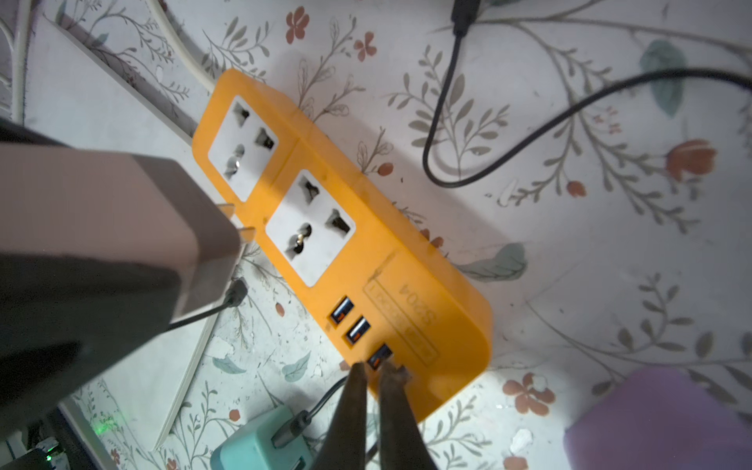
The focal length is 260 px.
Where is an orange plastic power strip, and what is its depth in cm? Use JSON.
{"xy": [427, 314], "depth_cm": 9.1}
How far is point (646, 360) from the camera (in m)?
0.091
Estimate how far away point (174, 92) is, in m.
0.185
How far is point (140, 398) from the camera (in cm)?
20.1
